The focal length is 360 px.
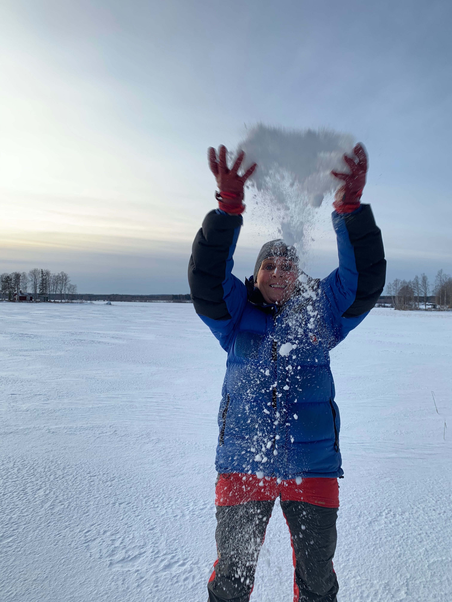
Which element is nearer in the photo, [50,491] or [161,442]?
[50,491]

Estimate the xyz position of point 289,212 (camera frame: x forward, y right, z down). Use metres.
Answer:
(2.12, 0.38, -0.53)

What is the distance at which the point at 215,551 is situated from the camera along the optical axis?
2.10 m

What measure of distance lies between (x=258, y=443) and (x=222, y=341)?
0.51 meters

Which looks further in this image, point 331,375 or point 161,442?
point 161,442

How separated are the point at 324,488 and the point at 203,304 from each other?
3.11ft

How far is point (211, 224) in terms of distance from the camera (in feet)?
5.11

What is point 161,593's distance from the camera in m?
1.81

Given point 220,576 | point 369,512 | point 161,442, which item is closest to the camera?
point 220,576

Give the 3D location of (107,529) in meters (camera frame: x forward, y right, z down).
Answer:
(2.25, -0.75, 1.45)

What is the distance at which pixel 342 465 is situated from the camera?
10.9 ft

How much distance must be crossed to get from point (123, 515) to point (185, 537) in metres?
0.48

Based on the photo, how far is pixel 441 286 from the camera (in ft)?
213

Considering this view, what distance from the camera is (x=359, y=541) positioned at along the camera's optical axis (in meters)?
2.21

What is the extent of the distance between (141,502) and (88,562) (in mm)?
584

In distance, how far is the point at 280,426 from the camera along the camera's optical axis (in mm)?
1544

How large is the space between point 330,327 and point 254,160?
90 centimetres

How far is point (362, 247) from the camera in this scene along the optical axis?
1563 millimetres

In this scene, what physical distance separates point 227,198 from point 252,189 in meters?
0.32

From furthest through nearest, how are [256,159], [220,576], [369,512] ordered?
[369,512], [256,159], [220,576]

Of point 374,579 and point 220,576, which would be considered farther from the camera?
point 374,579

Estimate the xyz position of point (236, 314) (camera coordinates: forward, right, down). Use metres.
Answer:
(1.70, 0.05, 0.07)

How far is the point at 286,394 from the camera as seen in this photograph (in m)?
1.57
